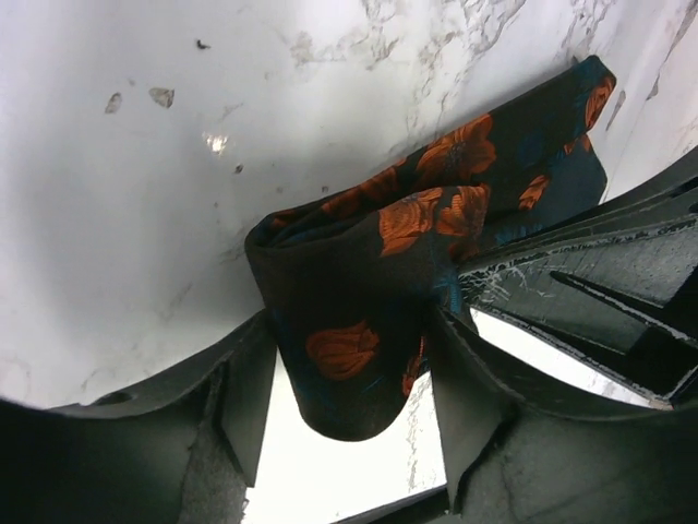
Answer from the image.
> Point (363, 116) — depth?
142mm
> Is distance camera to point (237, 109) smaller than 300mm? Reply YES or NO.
YES
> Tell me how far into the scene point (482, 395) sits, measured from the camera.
88mm
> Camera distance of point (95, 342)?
122mm
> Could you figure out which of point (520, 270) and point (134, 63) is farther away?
point (520, 270)
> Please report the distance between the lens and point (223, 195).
126mm
